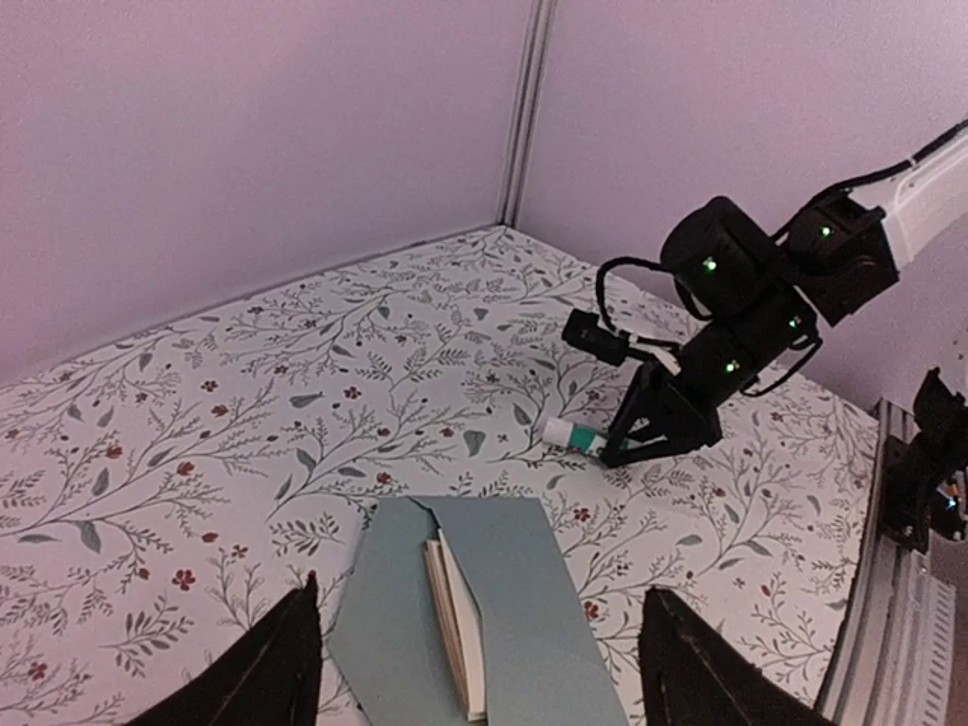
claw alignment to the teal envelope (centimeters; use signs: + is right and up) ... 4.3, -21.2
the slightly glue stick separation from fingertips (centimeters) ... 35.5
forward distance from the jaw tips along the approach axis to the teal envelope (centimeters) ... 10.0
